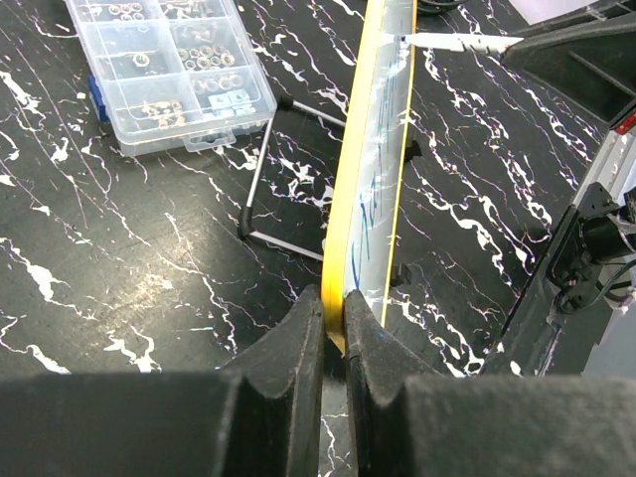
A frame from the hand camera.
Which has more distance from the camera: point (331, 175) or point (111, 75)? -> Point (331, 175).
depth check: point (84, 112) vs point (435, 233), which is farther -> Point (435, 233).
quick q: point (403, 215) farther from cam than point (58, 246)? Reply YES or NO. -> YES.
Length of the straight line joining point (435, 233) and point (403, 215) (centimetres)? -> ~4.3 centimetres.
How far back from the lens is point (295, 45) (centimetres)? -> ~46.3 centimetres.
